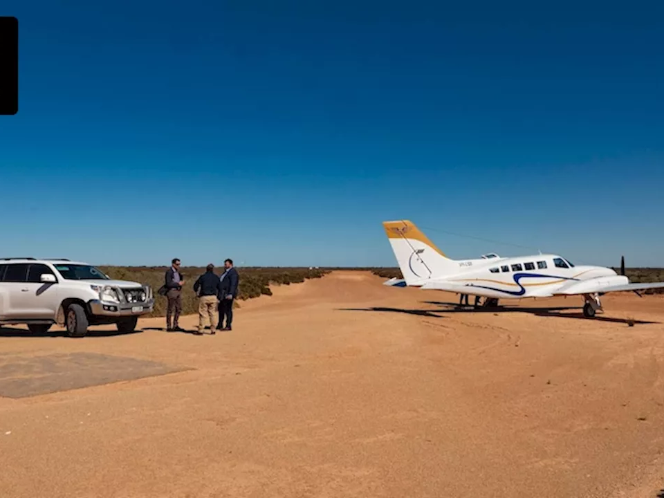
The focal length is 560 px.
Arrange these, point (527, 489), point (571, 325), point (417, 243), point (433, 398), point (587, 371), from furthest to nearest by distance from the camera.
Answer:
point (417, 243) > point (571, 325) > point (587, 371) > point (433, 398) > point (527, 489)

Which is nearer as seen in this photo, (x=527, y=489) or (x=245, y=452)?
(x=527, y=489)

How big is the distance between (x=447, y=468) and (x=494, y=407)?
2746 millimetres

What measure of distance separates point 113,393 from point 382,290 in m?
40.5

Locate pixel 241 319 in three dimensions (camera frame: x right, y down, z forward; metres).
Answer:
(-3.36, 2.63, 20.75)

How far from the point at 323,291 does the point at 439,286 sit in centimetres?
2291

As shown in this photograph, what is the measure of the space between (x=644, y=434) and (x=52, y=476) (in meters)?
6.50

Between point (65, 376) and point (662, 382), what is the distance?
10337 mm

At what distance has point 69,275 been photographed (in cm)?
1553

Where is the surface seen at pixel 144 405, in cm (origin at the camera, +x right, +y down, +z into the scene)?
(-259, 216, 775)

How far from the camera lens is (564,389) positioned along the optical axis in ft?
29.7

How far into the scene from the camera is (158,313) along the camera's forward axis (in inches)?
923

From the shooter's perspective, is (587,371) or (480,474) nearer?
(480,474)

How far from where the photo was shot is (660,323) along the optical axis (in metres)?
19.4

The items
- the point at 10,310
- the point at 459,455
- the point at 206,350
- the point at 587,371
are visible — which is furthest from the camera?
the point at 10,310

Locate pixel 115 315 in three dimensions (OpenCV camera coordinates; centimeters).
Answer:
(-573, 177, 1490)

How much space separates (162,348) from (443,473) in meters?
9.24

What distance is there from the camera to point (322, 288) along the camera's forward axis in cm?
5044

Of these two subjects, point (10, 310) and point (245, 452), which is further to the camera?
point (10, 310)

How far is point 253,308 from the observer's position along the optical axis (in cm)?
2892

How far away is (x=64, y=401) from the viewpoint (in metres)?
7.94

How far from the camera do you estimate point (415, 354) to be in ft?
41.7

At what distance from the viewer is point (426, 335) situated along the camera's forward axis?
53.2ft
